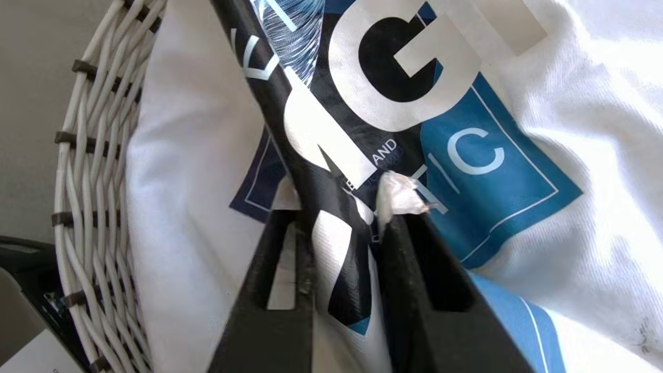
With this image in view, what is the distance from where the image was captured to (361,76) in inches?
5.05

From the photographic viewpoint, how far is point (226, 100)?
0.142 metres

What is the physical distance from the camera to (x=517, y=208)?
12.3cm

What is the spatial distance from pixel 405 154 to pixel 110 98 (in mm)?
179

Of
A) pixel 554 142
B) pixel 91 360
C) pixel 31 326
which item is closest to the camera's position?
pixel 554 142

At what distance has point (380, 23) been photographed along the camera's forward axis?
129 millimetres

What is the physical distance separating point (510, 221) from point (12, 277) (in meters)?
0.339

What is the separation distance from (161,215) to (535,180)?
0.388 ft

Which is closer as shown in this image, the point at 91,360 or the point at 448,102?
the point at 448,102

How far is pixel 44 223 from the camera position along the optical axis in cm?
54.7

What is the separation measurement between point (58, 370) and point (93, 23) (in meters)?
0.454

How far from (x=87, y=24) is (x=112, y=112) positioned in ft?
1.366

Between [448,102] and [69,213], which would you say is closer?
[448,102]

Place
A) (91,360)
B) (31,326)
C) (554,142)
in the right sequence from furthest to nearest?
(31,326) > (91,360) > (554,142)

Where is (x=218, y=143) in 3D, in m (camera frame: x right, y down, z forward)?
(-0.040, -0.015, 0.143)

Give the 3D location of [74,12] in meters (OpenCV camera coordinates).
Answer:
(-0.348, -0.235, 0.542)

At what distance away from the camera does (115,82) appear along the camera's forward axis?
0.732ft

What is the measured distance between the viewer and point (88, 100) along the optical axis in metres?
0.215

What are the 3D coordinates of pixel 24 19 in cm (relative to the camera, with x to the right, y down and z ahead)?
(-42.0, -22.8, 54.4)

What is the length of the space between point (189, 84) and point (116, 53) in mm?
102

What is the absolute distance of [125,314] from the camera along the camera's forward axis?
0.751 feet

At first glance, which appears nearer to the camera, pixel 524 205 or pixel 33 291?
pixel 524 205

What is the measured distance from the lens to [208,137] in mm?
143
